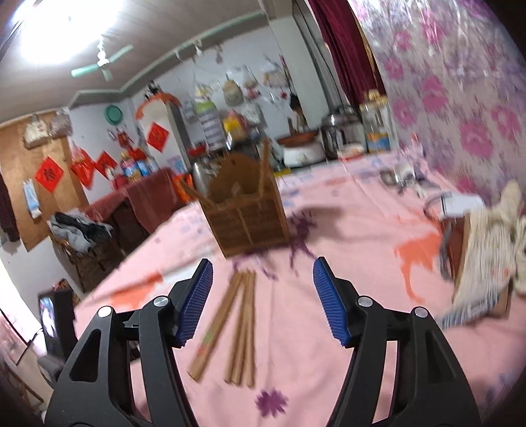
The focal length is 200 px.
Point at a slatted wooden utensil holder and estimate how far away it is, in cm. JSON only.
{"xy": [242, 206], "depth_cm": 37.0}
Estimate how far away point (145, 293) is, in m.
0.362
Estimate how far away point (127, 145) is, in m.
2.565
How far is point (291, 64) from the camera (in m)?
1.924
